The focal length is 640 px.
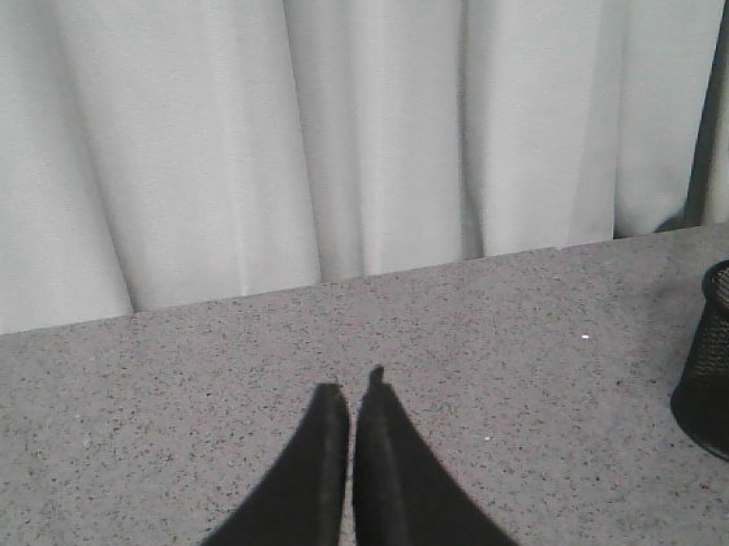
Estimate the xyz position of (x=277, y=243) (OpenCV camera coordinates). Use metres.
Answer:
(-0.070, -0.024, 0.518)

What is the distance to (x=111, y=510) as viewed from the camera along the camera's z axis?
1.223 feet

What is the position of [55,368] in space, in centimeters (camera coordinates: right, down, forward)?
(-22.7, 7.0, 47.4)

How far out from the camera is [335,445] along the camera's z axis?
0.291 ft

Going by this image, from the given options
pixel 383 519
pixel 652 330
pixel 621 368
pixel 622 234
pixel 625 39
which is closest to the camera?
pixel 383 519

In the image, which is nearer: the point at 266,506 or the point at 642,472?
the point at 266,506

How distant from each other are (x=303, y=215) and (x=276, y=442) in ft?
0.61

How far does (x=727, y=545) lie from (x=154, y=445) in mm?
331

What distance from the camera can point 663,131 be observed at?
1.991ft

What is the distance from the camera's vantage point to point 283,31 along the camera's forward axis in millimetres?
437

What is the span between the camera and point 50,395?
1.475ft

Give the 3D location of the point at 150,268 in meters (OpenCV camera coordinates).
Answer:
(-0.182, -0.004, 0.543)

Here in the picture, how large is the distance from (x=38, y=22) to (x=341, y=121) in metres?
0.22

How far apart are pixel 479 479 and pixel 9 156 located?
14.68 inches

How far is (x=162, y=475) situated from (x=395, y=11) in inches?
13.27

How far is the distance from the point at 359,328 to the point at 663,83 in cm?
35.2

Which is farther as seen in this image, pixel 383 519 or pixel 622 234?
pixel 622 234

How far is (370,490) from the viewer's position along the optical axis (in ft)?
0.28

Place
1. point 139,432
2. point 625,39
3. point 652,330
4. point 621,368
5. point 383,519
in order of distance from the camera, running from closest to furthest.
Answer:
point 383,519, point 139,432, point 621,368, point 652,330, point 625,39

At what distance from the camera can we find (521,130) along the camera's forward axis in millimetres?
530

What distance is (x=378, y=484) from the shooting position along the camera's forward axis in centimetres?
8.1

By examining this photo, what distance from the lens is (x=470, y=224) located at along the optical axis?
596 millimetres

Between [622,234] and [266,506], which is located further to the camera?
[622,234]
